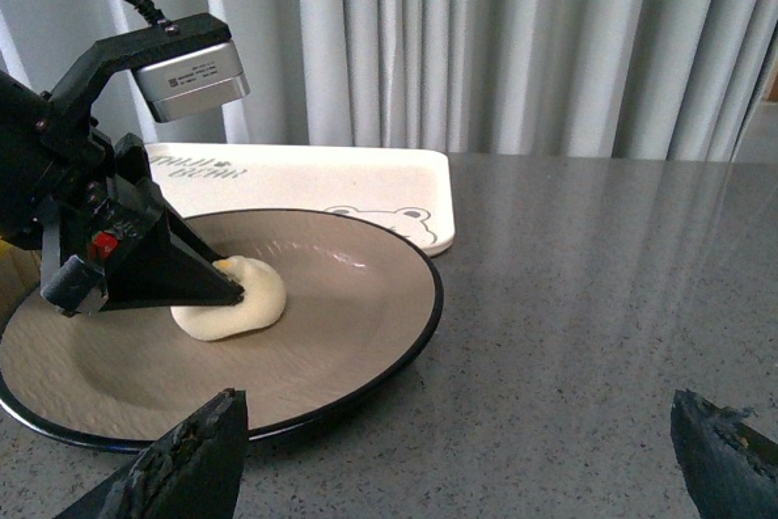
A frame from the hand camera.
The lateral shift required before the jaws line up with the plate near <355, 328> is 0.04 meters to the left.
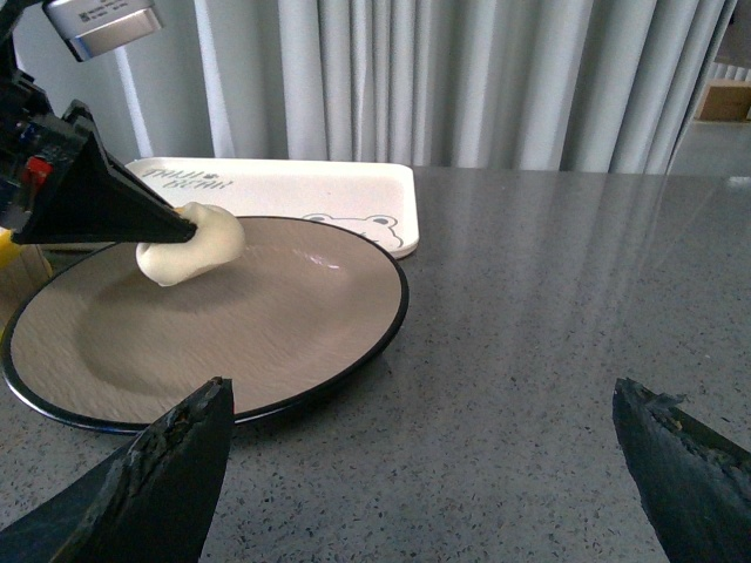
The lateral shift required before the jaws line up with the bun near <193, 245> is 0.12 meters to the left.
